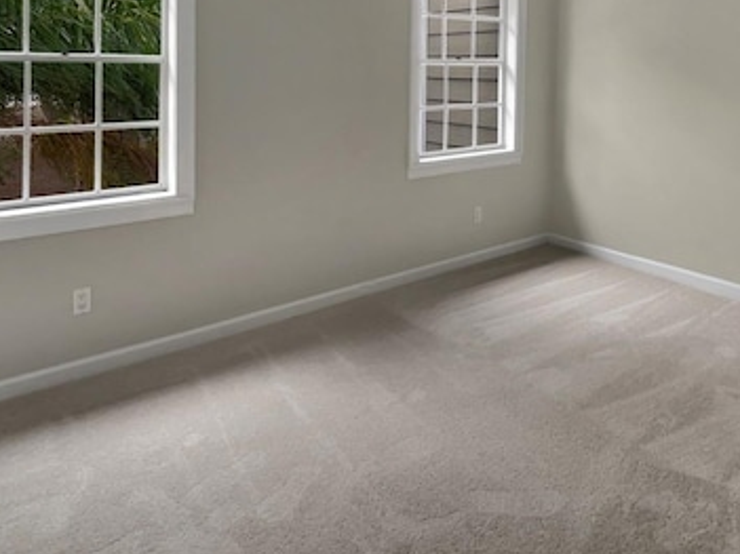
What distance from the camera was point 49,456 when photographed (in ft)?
9.72

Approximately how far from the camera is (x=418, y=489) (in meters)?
2.71

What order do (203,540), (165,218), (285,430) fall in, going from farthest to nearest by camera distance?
1. (165,218)
2. (285,430)
3. (203,540)

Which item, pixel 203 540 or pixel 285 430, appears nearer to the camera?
pixel 203 540

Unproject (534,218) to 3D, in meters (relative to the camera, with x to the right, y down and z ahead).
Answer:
(1.28, -0.46, 5.94)

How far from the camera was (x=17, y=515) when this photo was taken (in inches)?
102

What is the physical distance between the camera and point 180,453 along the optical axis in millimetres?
2964

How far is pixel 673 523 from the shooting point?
2.50m

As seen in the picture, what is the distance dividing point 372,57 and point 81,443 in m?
2.73

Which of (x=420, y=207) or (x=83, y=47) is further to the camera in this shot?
(x=420, y=207)

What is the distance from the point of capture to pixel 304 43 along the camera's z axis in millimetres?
4222

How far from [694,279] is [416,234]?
187cm

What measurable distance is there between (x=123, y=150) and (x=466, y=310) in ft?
6.89

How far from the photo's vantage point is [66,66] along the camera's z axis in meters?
3.60

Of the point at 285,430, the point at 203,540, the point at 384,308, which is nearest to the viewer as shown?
the point at 203,540

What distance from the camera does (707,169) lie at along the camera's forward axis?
487cm

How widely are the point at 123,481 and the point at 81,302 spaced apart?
3.73 ft

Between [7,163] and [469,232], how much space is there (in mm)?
3047

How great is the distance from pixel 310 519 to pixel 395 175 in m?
2.77

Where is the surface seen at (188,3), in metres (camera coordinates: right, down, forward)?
(-0.87, -1.32, 3.69)

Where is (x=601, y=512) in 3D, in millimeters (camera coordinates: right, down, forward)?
(767, 775, 2560)

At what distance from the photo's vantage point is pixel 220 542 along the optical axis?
243cm
